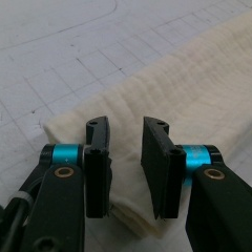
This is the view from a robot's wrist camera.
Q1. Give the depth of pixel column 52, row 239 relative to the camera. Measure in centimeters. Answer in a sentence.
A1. The camera sees pixel column 52, row 239 at a depth of 4.7 cm.

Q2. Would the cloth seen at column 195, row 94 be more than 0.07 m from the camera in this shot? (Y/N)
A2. Y

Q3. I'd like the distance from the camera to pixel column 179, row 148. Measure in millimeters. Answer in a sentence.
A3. In camera coordinates, pixel column 179, row 148 has a depth of 78 mm.

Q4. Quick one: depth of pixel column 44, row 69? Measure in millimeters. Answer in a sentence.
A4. Relative to the camera, pixel column 44, row 69 sits at a depth of 146 mm.

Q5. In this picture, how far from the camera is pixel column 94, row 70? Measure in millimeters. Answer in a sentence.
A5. From the lens, pixel column 94, row 70 is about 155 mm away.

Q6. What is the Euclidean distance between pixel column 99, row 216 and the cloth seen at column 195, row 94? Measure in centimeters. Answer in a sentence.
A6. The estimated distance from the cloth seen at column 195, row 94 to pixel column 99, row 216 is 11.4 cm.

